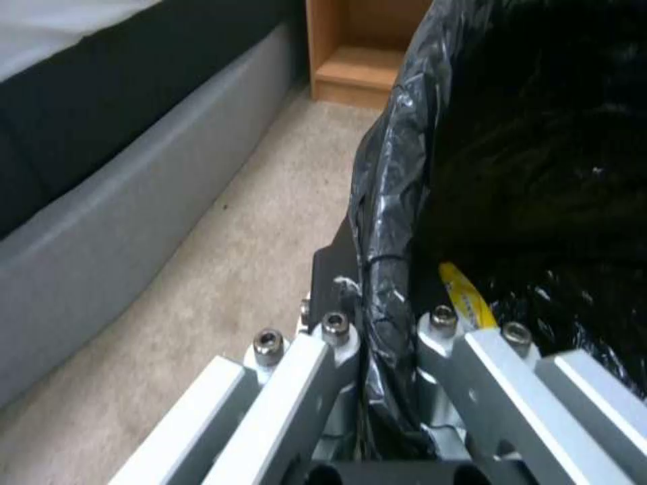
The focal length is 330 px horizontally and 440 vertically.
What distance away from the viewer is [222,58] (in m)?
0.668

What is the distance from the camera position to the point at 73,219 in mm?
448

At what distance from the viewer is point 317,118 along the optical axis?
36.45 inches

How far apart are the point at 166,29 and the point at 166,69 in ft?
0.153

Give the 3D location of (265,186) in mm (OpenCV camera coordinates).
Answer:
(-131, -103, 757)

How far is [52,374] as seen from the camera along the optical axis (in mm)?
497

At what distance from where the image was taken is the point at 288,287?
0.576 m

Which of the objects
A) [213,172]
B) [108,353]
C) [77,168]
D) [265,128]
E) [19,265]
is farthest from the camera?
[265,128]

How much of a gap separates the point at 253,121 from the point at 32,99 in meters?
0.458

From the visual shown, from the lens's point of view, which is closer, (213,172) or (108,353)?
(108,353)

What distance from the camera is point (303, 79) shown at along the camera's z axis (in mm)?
1038

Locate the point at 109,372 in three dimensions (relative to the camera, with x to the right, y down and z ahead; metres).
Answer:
(-0.325, 0.145, 0.496)

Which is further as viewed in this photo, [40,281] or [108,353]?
[108,353]

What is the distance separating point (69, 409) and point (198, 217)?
0.327m

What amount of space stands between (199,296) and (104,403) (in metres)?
0.179

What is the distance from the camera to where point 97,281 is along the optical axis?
503 millimetres

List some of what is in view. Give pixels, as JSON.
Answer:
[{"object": "black liner", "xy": [388, 222]}]

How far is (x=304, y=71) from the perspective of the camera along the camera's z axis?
3.403 feet
